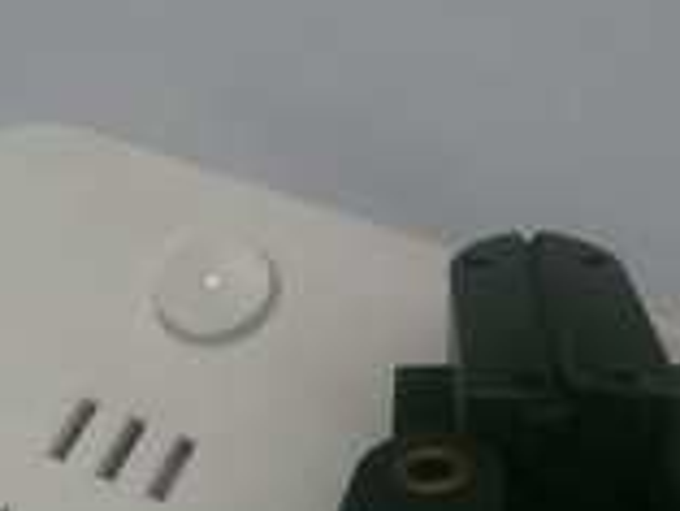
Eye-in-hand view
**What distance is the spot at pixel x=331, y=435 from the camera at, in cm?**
10.4 centimeters

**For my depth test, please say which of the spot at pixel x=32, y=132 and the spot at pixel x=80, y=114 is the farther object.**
the spot at pixel x=80, y=114

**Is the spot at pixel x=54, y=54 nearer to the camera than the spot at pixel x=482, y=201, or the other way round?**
the spot at pixel x=482, y=201

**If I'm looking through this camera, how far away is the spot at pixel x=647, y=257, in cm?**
15.1 centimeters

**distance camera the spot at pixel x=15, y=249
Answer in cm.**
12.1 centimeters

